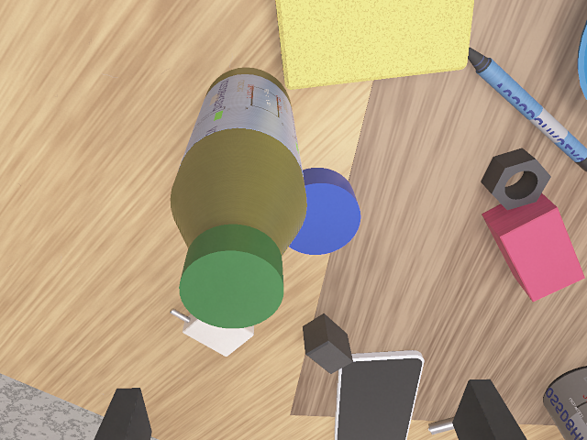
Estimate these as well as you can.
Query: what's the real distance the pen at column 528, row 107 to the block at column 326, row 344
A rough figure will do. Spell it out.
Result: Two hundred five millimetres.
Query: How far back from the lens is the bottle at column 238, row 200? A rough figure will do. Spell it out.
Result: One hundred thirty-seven millimetres.
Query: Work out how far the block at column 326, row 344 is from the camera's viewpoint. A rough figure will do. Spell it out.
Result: Three hundred twenty-one millimetres.
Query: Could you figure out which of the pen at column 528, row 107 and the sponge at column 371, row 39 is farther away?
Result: The pen.
